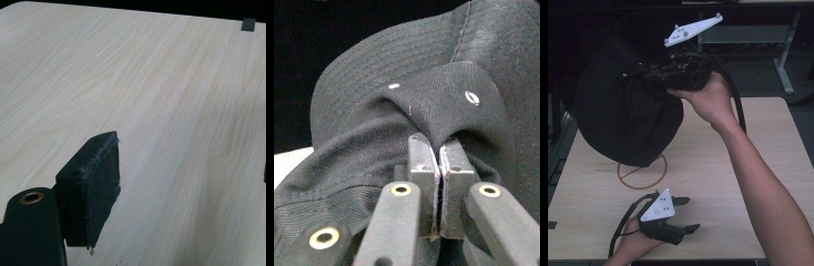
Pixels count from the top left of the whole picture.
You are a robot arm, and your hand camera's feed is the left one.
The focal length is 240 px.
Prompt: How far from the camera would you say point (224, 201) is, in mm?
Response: Somewhere near 181 mm.

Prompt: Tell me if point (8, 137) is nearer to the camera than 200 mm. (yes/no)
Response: No.

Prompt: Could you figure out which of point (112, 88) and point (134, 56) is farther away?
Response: Point (134, 56) is deeper.

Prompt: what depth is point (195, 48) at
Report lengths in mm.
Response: 351 mm.

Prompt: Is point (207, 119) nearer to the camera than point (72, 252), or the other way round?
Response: The nearer one is point (72, 252).

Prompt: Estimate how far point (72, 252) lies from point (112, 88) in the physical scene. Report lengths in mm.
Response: roughly 193 mm

